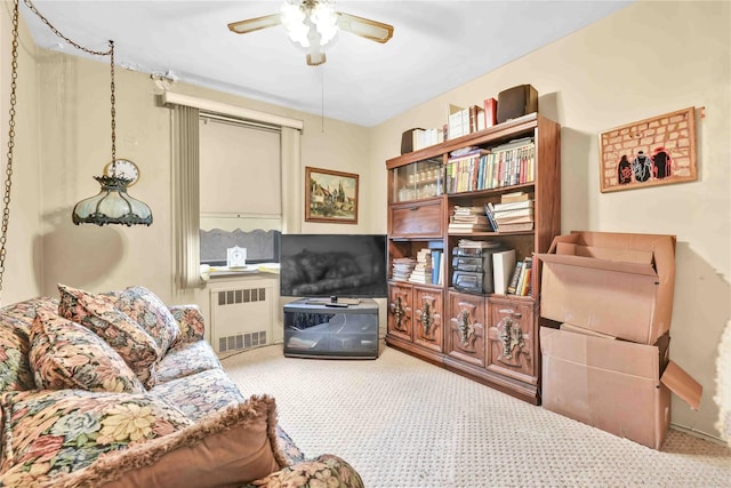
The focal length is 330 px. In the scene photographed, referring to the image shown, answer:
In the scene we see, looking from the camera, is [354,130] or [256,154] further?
[354,130]

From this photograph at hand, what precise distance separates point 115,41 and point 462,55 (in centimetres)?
264

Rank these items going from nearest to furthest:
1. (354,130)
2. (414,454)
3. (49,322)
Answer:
(49,322), (414,454), (354,130)

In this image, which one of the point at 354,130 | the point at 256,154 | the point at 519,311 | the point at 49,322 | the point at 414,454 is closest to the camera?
the point at 49,322

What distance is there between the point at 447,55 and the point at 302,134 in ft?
5.83

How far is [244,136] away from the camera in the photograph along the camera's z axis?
342 cm

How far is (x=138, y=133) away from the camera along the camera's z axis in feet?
9.50

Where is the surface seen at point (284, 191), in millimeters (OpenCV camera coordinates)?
(-872, -569, 3611)

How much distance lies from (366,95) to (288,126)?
89 cm

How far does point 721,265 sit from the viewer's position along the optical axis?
1.82m

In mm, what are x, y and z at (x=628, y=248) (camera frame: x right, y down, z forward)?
(1592, 28, 2018)

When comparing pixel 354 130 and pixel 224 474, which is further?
pixel 354 130

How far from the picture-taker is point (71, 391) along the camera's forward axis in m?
0.85

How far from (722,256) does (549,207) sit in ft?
2.96

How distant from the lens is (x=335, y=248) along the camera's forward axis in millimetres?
3346

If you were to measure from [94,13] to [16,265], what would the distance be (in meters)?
1.68

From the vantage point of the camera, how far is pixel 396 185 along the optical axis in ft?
11.5

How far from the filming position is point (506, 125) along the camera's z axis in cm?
243

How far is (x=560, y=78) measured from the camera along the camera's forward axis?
8.07 feet

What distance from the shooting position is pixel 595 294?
78.5 inches

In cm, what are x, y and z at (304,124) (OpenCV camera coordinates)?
(-69, -135, 376)

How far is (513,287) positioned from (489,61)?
183 centimetres

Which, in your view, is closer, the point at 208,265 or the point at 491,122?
the point at 491,122
